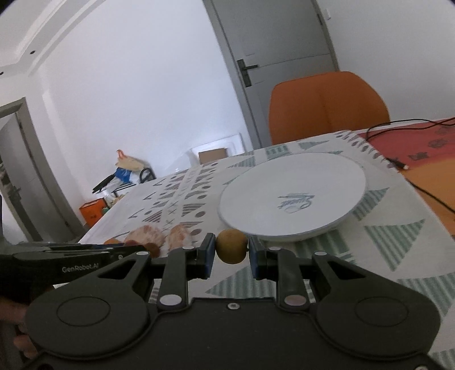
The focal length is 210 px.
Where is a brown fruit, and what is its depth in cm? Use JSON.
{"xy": [232, 246], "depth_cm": 12.1}
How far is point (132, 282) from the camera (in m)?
0.06
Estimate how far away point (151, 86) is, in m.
1.63
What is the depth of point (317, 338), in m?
0.04
